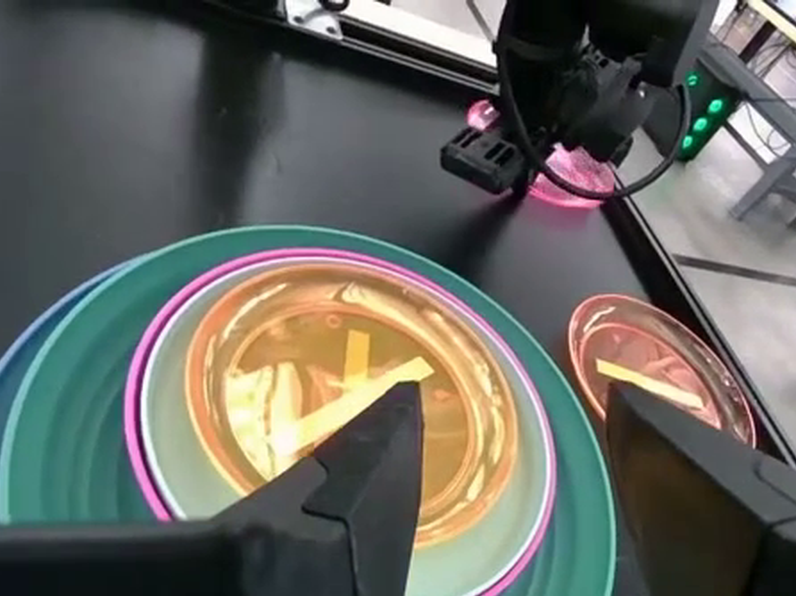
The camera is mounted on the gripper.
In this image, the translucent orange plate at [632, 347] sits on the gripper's right.
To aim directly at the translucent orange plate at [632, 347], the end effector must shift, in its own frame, down.
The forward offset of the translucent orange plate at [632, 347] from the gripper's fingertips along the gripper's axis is 32 cm.
